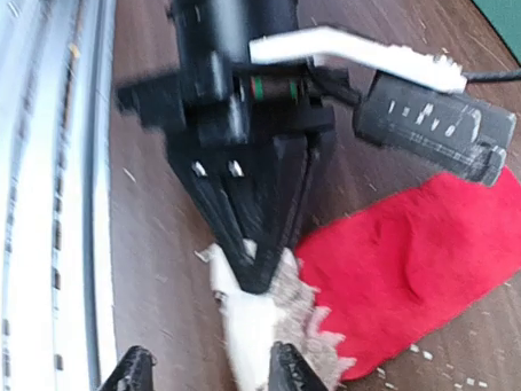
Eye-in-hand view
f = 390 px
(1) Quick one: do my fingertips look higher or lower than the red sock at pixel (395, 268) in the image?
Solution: Lower
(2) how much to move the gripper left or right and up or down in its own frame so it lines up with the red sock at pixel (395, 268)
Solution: Right 10.1 cm, then down 4.4 cm
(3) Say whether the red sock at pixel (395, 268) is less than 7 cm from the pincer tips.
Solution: Nope
